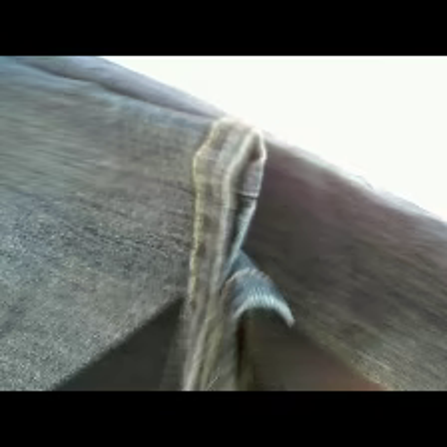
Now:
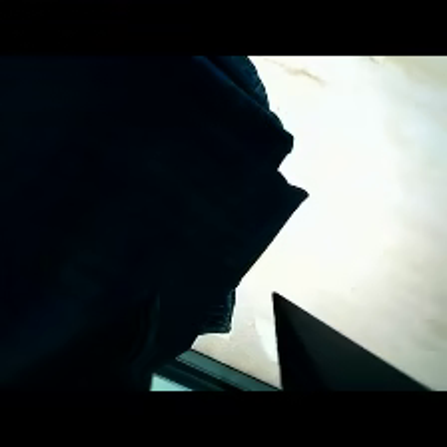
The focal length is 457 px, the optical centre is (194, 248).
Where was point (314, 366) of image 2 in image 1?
on the gripper
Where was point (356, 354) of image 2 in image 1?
on the gripper
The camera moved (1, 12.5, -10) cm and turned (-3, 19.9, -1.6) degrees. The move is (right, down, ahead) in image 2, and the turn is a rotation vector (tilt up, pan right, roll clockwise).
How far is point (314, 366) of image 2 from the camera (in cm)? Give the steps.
In image 1: it moves with the camera, so can't triangulate
Depth by eye ≈ 11.9 cm
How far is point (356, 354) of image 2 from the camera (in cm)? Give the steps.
In image 1: it moves with the camera, so can't triangulate
Depth by eye ≈ 11.9 cm
